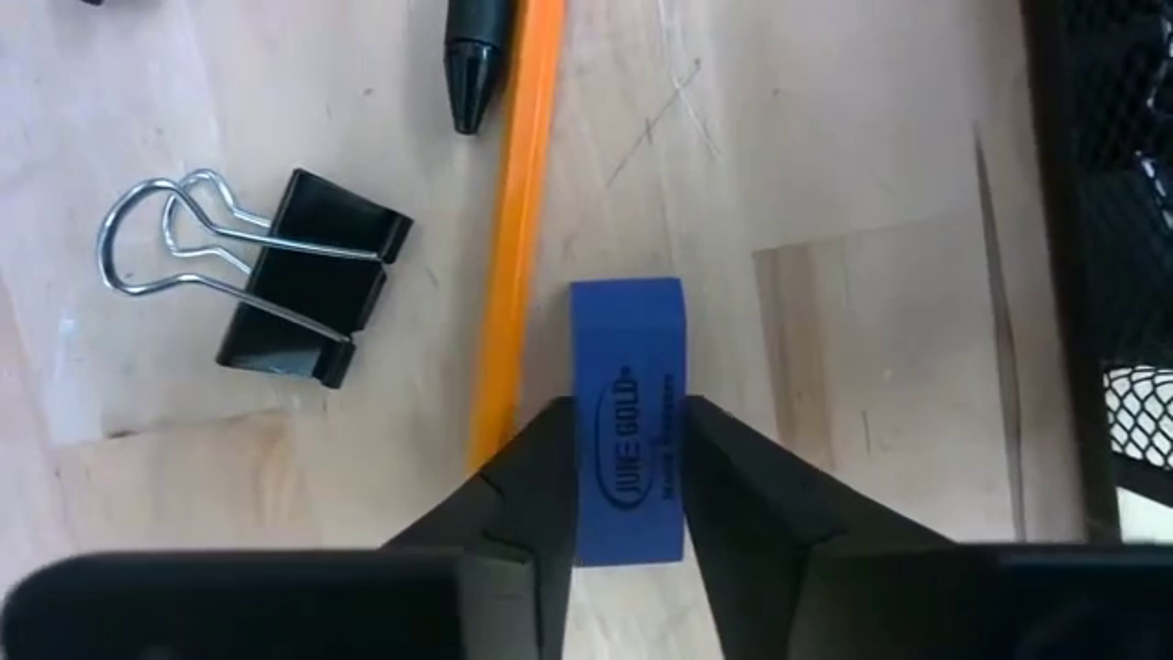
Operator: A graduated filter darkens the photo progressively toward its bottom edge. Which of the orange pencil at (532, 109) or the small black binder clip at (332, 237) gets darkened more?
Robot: the small black binder clip
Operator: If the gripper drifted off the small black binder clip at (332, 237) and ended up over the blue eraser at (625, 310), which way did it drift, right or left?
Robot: right
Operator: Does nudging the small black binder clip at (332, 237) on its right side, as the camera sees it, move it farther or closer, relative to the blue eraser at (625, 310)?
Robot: farther
